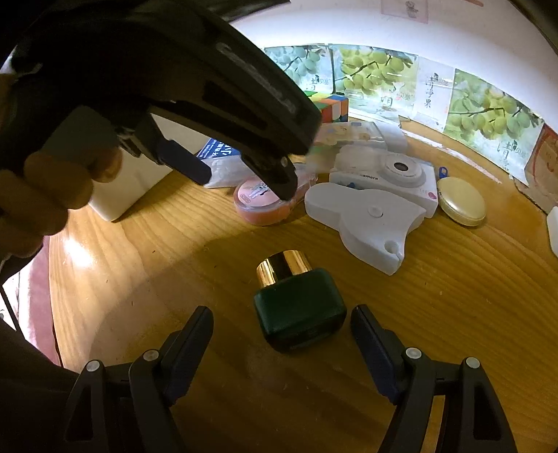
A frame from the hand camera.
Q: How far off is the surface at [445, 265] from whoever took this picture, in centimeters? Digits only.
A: 12.4
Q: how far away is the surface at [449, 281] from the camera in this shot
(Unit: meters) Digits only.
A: 0.116
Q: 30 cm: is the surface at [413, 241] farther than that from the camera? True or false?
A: False
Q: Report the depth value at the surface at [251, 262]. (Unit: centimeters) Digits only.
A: 15.0
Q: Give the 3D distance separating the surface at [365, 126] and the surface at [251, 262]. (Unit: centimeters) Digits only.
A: 13.6
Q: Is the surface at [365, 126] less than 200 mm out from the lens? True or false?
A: True
